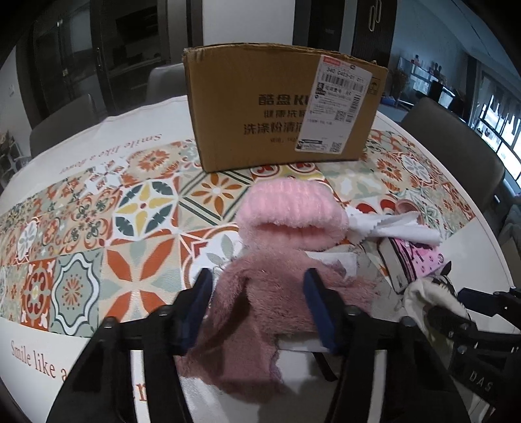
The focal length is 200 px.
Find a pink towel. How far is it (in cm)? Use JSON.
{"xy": [283, 212], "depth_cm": 14.0}
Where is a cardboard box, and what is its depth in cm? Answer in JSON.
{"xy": [248, 93], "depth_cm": 16.6}
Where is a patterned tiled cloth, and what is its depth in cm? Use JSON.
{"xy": [123, 234], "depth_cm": 17.9}
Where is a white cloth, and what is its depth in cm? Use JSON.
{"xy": [364, 225], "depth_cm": 15.6}
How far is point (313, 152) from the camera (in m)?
0.243
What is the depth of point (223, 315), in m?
0.103
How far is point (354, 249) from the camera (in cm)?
14.3
